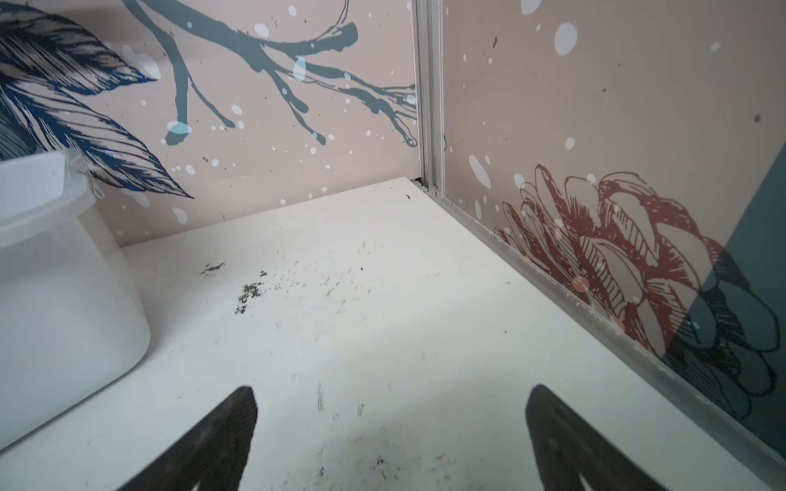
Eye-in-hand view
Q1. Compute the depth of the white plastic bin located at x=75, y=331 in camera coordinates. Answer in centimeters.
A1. 19.8

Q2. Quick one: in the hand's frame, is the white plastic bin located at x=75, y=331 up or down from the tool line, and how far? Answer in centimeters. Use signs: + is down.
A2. 5.6

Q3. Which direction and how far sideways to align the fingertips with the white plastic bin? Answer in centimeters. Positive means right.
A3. -22.6

